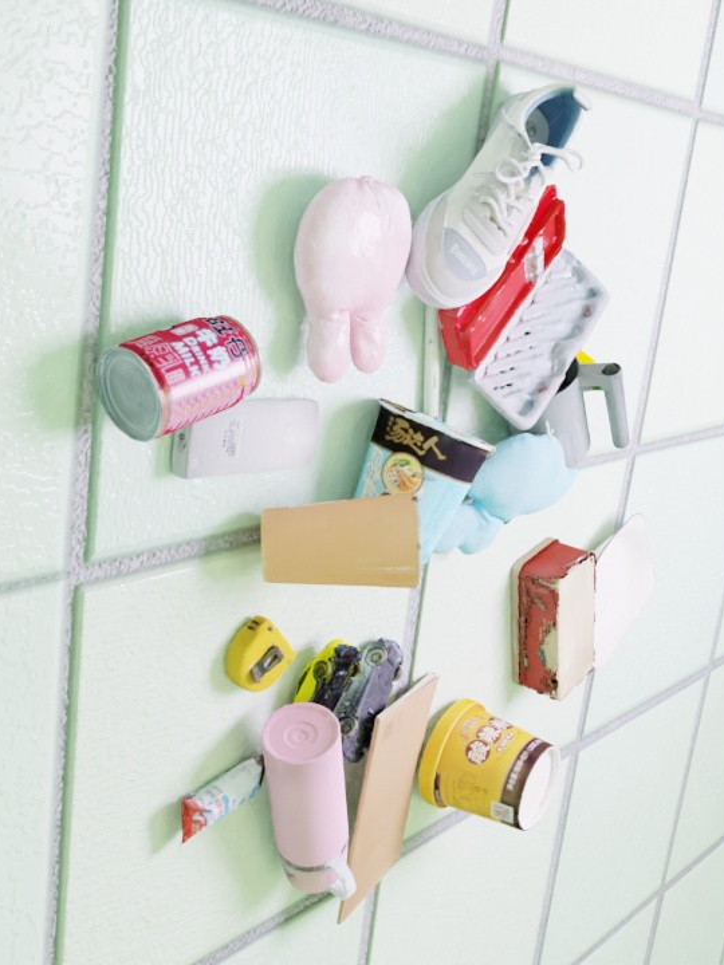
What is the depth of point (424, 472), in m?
1.005
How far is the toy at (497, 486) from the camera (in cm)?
118.4
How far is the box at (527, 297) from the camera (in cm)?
114.4
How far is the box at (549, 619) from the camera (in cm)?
137.8
